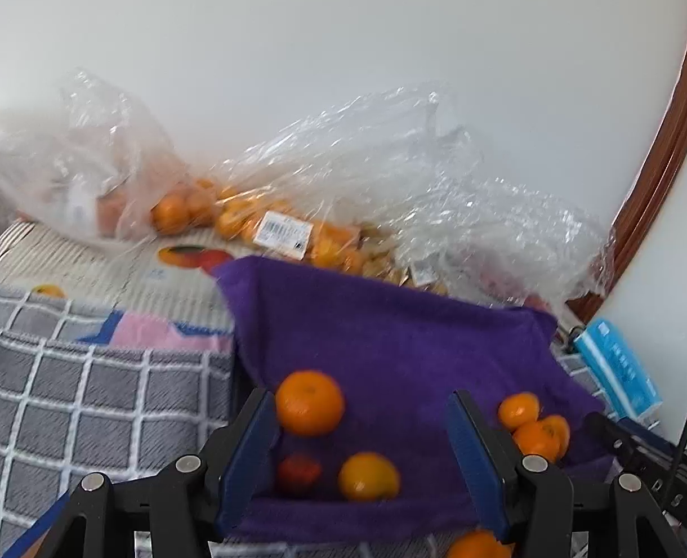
the small red fruit at (x=298, y=474) camera range = 6.1in.
the yellow-orange fruit at (x=369, y=475) distance from pixel (x=299, y=173) = 11.4in.
the yellow-orange fruit at (x=369, y=475) depth estimate = 6.2in.
distance from camera to pixel (x=542, y=465) = 2.5in.
closer to camera (pixel (x=181, y=184) vs pixel (x=272, y=276)) = Pixel (x=272, y=276).
depth at pixel (x=351, y=154) = 13.9in.
